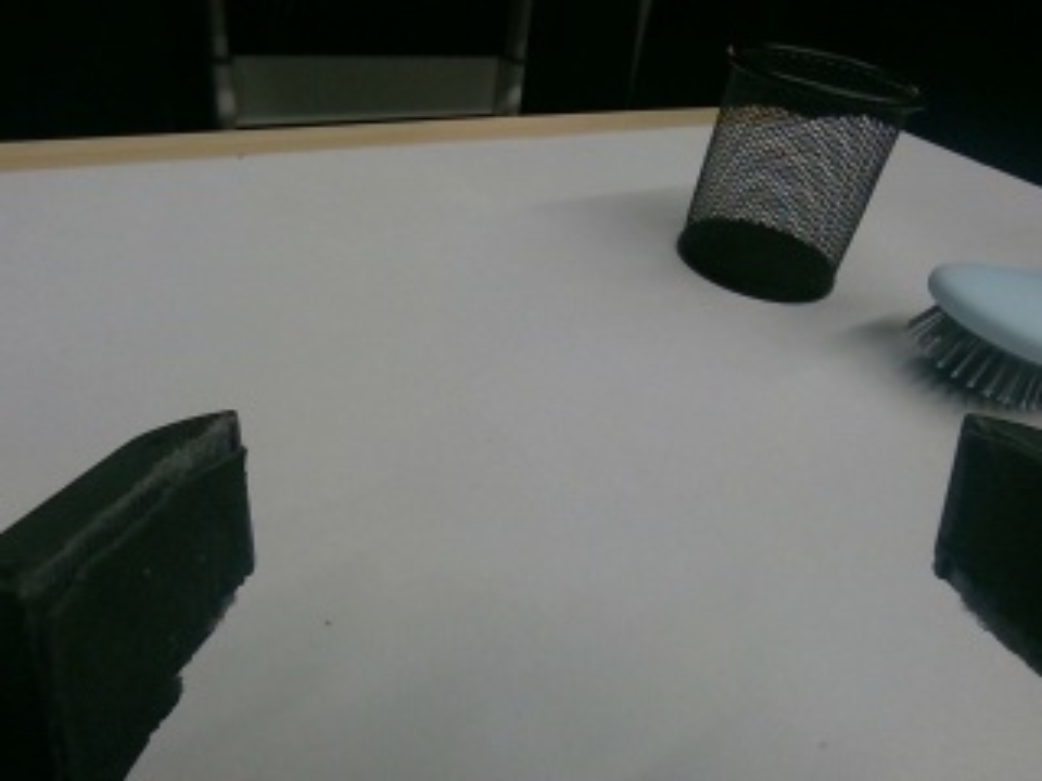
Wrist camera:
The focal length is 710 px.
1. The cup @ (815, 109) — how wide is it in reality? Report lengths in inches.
I'd put it at 3 in.
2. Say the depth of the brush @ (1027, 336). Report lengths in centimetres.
27 cm, roughly.
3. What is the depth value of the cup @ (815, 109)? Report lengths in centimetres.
The depth is 30 cm.
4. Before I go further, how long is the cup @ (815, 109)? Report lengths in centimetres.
Probably 12 cm.
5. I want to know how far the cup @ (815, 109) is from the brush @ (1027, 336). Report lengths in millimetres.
They're about 124 mm apart.
